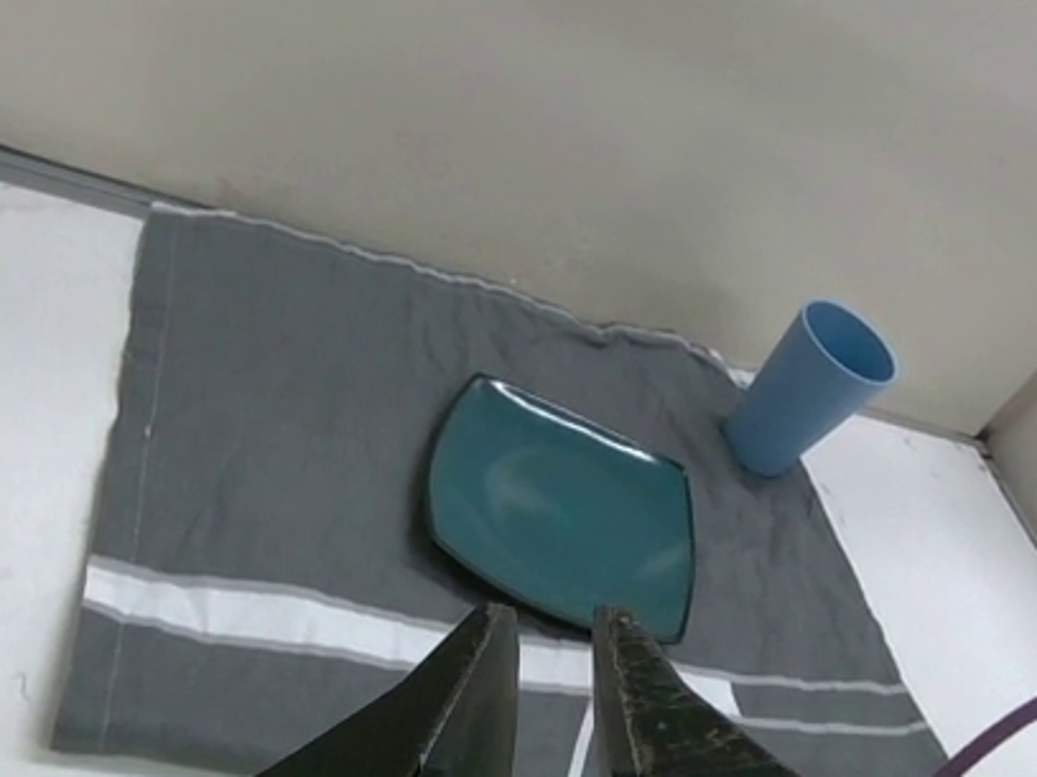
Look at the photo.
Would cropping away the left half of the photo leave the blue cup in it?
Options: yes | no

yes

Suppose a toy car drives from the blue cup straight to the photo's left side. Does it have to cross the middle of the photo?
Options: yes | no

yes

